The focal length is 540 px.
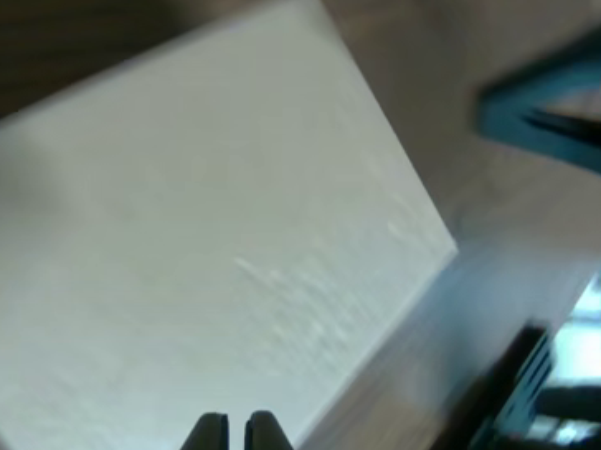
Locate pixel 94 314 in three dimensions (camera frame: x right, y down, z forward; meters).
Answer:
(-0.061, 0.026, 0.152)

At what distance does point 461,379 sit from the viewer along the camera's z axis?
558mm

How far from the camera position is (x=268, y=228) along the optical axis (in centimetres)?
20.5

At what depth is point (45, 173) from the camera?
0.487 ft

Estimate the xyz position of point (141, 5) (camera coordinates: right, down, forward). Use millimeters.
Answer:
(-86, -117, 283)

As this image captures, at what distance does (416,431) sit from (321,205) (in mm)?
350

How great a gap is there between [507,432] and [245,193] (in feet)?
1.619

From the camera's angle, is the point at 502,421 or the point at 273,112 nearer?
the point at 273,112

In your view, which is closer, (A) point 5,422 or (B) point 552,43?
(A) point 5,422

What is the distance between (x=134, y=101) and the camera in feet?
0.573

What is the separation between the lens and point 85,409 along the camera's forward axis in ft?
0.481

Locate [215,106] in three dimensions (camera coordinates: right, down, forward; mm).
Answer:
(-32, -43, 197)

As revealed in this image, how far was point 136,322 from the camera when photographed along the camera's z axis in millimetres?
162

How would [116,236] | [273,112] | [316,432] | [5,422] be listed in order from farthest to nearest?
[316,432], [273,112], [116,236], [5,422]

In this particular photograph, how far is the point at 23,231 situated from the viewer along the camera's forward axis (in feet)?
0.462

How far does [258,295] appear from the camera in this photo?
199mm

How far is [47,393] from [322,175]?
137mm

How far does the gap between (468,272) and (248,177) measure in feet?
1.353

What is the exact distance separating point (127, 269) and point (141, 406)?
43 mm

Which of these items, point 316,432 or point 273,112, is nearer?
point 273,112

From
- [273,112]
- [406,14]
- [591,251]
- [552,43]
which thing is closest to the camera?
[273,112]

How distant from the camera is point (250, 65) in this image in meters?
0.213

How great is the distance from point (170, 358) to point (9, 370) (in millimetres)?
51
